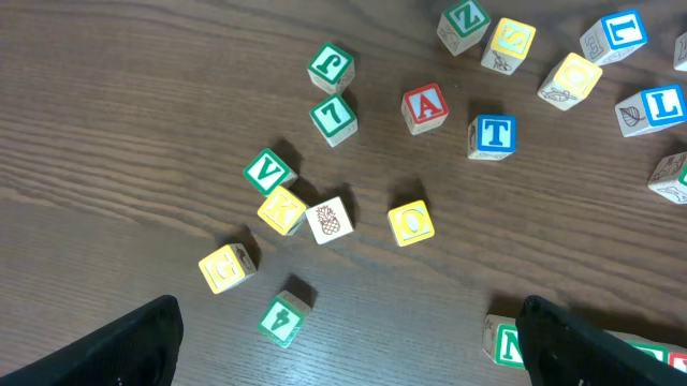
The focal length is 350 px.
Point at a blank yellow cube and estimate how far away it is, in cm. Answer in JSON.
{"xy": [228, 267], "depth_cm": 28.1}
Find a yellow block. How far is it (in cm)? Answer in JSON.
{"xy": [513, 33], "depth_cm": 28.7}
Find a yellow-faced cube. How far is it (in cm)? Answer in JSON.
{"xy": [409, 218], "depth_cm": 27.5}
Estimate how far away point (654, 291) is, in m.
0.283
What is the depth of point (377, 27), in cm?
32.9
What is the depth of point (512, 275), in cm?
29.3
